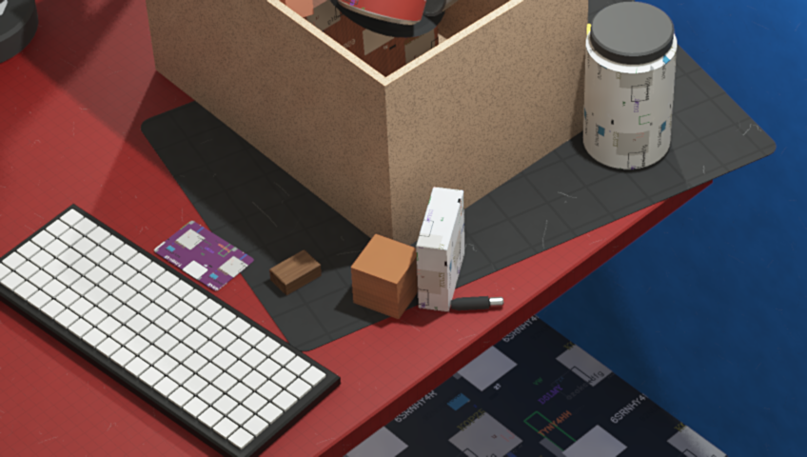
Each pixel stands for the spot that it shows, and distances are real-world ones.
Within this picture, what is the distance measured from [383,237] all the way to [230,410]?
230mm

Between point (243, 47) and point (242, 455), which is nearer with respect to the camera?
point (242, 455)

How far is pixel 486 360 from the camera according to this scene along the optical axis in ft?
10.558

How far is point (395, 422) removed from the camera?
314.3cm

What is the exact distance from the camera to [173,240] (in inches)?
87.23

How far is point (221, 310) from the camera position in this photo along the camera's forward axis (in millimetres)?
2127

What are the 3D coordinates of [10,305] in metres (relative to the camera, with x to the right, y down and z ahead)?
(-0.374, 0.073, 2.154)

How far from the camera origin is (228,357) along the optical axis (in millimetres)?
2085

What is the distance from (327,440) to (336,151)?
29.9cm

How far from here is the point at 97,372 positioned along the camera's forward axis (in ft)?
6.890

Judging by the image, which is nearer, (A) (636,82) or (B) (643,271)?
(A) (636,82)

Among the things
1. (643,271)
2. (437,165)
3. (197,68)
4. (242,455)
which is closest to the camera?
(242,455)

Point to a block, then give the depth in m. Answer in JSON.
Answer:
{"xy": [295, 272], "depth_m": 2.157}

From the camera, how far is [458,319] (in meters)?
2.132

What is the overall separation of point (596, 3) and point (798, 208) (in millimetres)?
411

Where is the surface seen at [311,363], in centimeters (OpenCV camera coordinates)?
(-8.4, 12.4, 208.1)

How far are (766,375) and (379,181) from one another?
3.102 feet

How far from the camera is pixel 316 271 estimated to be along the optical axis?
2.167 meters
